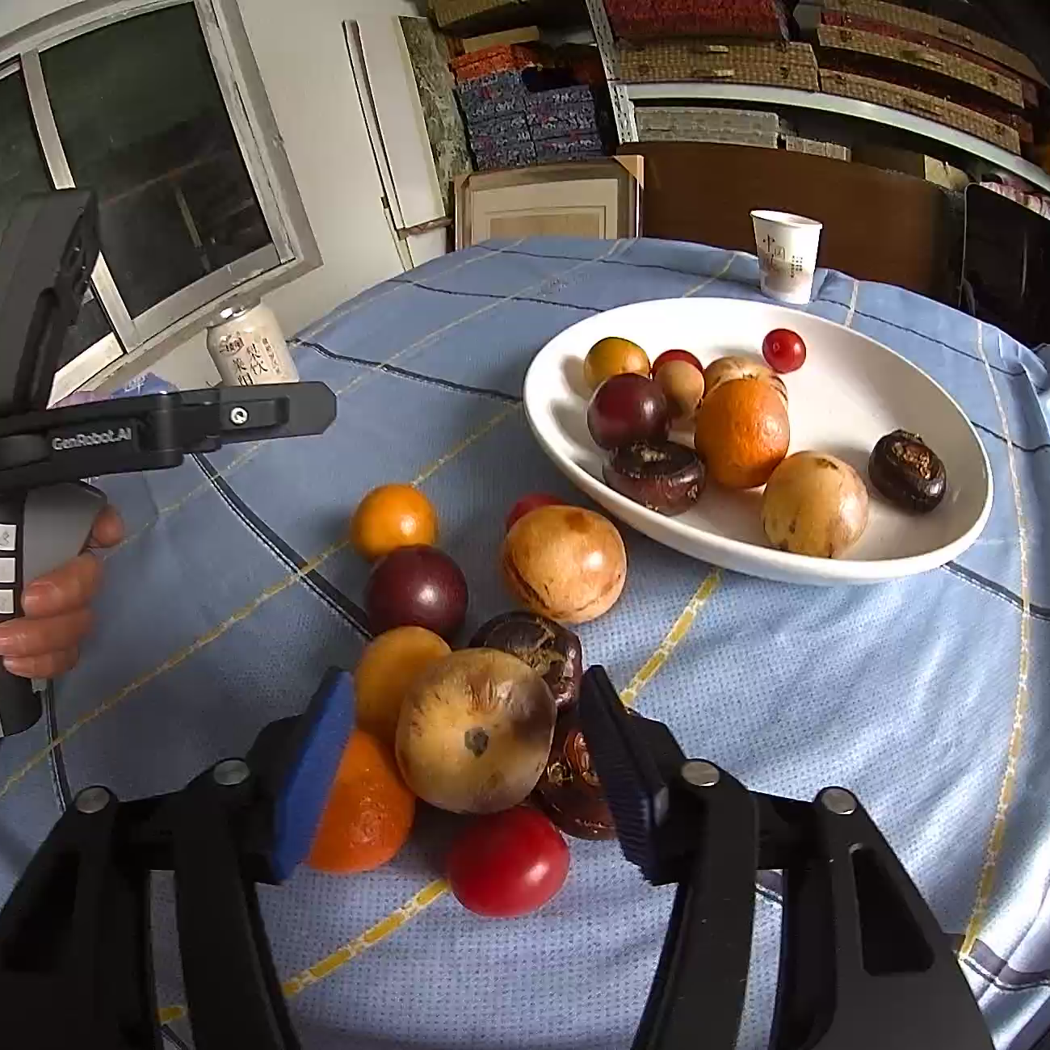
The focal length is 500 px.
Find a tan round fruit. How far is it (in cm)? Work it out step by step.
Position in the image: (476, 724)
Opposite edges: (400, 718), (550, 743)
Apparent span = sqrt((550 - 400)^2 + (743 - 718)^2) = 152 px
Physical span: about 3.8 cm
Distance = focal length * physical span / apparent span = 500 * 3.8 / 152 = 12.5 cm
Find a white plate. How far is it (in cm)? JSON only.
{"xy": [853, 392], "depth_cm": 23.1}
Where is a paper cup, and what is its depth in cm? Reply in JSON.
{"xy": [786, 238], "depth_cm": 31.4}
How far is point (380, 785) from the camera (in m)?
0.120
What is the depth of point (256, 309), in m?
0.350
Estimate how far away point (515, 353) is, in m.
0.355
